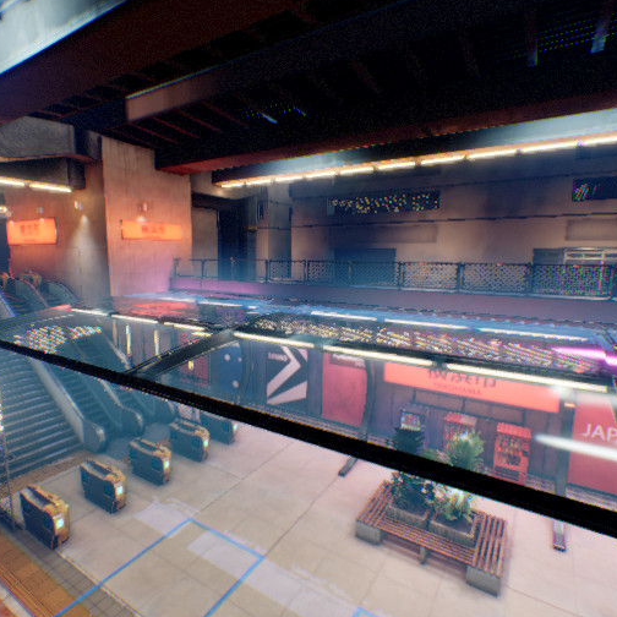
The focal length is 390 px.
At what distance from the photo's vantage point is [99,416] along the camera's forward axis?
741 inches

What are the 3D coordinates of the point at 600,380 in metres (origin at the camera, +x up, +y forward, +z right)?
(-1.04, 6.00, 4.19)

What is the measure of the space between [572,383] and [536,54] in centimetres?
1319

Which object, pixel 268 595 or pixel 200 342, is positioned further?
pixel 268 595

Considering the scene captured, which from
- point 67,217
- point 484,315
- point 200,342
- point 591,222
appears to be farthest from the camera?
point 591,222

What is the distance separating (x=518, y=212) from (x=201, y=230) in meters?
26.0

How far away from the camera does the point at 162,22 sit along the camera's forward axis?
8667 mm

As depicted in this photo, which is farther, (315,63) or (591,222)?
(591,222)

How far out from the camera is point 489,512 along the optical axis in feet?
45.5

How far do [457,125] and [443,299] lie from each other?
700cm

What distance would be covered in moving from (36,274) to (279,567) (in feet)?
80.6

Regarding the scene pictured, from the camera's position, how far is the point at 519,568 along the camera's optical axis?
11.4 meters

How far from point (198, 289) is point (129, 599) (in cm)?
1717

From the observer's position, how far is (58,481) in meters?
14.3

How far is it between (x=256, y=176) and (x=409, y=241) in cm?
1779

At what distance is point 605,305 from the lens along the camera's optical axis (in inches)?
572

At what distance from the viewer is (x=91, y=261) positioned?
22.5 metres

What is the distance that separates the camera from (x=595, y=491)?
15205 millimetres

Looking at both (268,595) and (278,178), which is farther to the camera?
(278,178)

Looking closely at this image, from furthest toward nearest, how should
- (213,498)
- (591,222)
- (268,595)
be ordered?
(591,222), (213,498), (268,595)

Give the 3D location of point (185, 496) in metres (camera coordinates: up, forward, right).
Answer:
(-6.85, 13.85, -4.52)

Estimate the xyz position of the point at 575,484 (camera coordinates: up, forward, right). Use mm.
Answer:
(-6593, 15398, 9932)

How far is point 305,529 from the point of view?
1249cm
